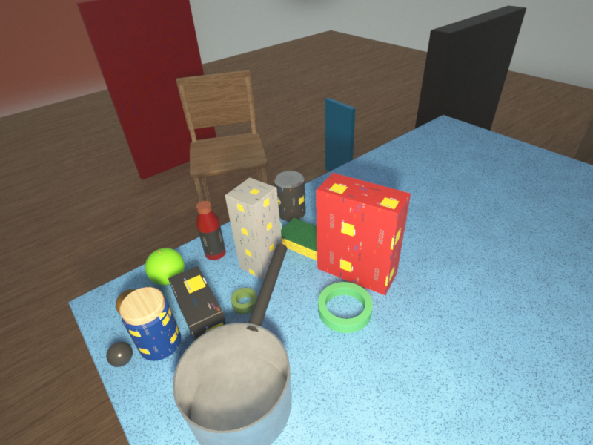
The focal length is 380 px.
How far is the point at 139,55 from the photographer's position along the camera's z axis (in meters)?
2.51

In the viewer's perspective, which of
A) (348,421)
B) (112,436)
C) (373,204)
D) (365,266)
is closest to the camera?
(348,421)

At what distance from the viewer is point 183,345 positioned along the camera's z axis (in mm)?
703

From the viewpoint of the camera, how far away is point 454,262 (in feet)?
2.73

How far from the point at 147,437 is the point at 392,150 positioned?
3.312 feet

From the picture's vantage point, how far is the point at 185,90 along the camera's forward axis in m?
2.19

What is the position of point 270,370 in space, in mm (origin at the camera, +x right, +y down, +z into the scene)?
(-45, 253, 652)

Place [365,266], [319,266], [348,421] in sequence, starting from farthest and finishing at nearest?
[319,266] → [365,266] → [348,421]

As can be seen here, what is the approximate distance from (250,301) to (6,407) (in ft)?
5.05

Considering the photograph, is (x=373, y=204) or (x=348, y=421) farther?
(x=373, y=204)

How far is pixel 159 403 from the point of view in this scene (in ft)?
2.03

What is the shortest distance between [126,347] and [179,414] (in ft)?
0.50

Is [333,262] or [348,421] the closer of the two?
[348,421]

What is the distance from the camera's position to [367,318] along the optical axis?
2.310ft

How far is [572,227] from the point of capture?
0.90 m

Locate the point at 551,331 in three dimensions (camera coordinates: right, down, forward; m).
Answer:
(0.461, 0.198, 0.688)

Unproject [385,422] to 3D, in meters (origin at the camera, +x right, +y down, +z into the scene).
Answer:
(0.137, 0.305, 0.581)

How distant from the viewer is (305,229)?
88.9 cm

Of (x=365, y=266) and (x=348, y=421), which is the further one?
(x=365, y=266)

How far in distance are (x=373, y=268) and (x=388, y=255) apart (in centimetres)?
5.4

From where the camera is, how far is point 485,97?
97.68 inches

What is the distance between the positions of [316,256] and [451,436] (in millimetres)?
416

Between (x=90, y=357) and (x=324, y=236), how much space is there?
1539mm
